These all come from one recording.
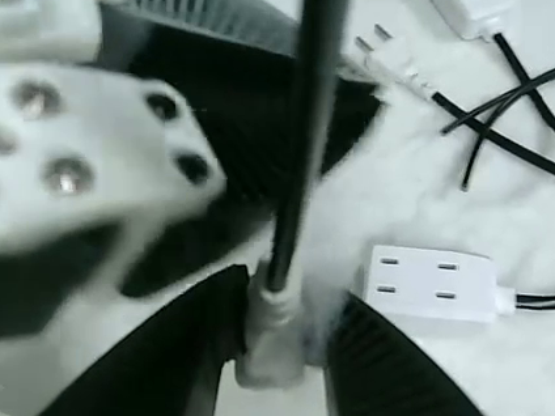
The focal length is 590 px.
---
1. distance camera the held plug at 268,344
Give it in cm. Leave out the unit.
12.9
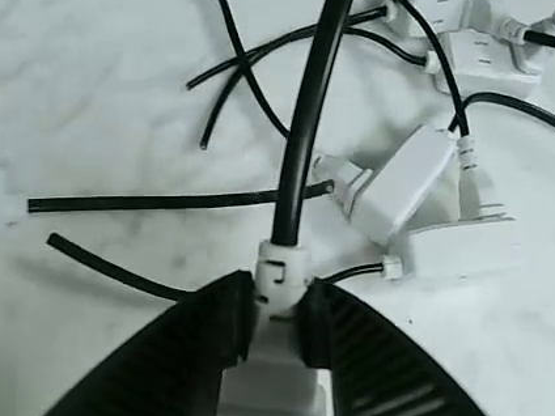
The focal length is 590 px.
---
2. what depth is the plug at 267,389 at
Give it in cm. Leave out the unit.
12.9
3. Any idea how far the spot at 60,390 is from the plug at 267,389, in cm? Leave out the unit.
10.9
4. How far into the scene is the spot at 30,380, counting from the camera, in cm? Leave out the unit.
20.7
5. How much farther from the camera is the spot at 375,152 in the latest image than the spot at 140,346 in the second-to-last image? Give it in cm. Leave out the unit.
16.5
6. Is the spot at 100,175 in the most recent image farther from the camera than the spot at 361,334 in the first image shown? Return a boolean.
true
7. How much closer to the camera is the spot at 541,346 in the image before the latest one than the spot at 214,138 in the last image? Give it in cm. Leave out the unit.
4.1
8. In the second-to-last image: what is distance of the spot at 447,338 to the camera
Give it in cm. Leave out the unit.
22.5
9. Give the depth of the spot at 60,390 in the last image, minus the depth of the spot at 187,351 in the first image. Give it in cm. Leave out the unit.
10.1
